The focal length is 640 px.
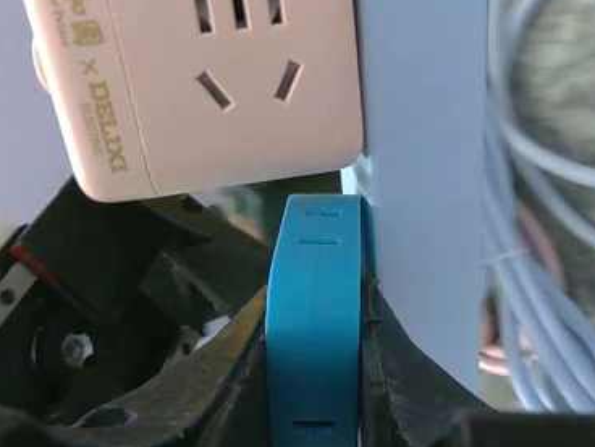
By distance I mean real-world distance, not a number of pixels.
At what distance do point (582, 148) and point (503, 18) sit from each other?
65mm

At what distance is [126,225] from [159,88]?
0.518 ft

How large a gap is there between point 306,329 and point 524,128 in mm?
199

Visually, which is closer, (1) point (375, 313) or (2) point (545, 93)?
(1) point (375, 313)

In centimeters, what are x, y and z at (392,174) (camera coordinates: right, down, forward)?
(2.1, -1.1, 13.8)

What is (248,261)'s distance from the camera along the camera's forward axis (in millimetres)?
259

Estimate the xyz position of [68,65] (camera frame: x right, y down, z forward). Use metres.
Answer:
(-0.039, -0.027, 0.112)

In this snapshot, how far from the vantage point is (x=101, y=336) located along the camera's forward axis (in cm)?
26.2

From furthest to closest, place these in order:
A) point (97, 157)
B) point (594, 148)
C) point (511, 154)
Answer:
point (511, 154) > point (594, 148) > point (97, 157)

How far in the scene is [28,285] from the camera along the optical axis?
0.801ft

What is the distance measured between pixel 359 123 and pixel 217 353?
0.052 metres

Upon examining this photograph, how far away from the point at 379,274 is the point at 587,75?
143mm

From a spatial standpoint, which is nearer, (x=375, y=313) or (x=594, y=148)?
(x=375, y=313)

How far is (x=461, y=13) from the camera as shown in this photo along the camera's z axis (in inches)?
4.84

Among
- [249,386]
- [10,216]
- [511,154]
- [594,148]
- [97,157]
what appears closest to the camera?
[249,386]

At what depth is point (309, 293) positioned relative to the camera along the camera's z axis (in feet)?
0.382

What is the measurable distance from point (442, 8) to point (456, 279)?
65 mm

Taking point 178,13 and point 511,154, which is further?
point 511,154

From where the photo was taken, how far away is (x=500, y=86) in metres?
0.278

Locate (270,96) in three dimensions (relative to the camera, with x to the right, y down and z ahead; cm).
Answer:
(-0.5, -2.4, 12.0)

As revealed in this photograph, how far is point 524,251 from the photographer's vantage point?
25.6 cm

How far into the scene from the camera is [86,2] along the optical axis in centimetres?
10.8

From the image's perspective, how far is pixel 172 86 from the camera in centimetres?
11.6
